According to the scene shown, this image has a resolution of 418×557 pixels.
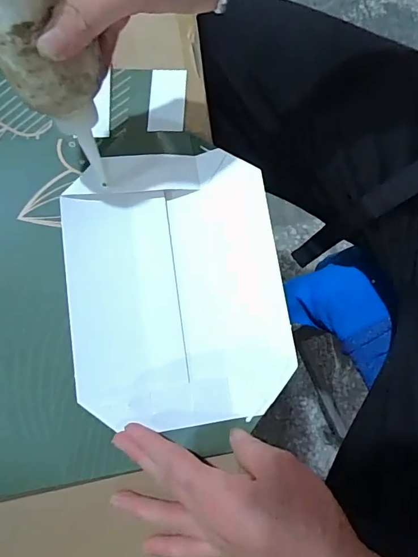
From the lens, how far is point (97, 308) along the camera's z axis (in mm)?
326

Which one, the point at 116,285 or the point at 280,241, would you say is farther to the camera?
the point at 280,241

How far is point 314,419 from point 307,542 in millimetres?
809

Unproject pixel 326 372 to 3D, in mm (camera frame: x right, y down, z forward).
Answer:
(284, 227, 1003)

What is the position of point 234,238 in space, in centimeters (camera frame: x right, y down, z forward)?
(2.2, -3.4, 35.5)

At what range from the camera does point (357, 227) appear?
416mm

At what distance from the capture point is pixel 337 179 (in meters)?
0.396

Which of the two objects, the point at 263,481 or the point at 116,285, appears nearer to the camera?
the point at 263,481

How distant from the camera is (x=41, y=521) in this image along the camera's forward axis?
0.397m

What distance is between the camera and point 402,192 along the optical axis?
360 millimetres

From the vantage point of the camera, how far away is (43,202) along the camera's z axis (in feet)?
1.081

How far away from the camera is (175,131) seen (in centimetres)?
37.1

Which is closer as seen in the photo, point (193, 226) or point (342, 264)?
point (193, 226)

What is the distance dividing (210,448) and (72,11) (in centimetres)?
29.1

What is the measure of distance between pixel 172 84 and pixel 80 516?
41.6 cm

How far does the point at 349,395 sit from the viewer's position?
3.264 ft

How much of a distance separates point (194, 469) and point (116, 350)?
0.350 feet

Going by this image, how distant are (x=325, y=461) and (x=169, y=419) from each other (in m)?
0.781

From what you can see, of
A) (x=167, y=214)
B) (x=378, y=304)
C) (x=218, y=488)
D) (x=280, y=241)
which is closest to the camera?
(x=218, y=488)

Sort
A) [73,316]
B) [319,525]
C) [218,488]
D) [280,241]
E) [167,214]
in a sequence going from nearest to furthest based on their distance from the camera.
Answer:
[319,525]
[218,488]
[73,316]
[167,214]
[280,241]

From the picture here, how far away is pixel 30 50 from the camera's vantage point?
8.68 inches

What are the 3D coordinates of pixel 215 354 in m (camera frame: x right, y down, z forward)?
(0.005, 0.060, 0.328)

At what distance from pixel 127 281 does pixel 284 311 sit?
5.07 inches
